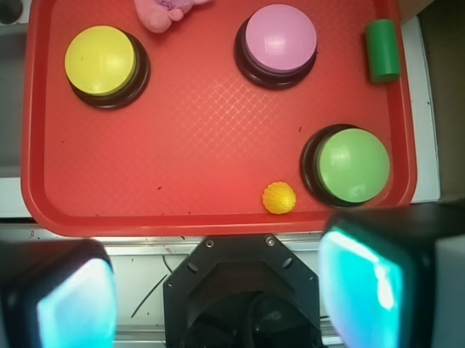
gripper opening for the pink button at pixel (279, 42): 7cm
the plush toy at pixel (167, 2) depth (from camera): 28cm
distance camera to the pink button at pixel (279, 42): 28cm
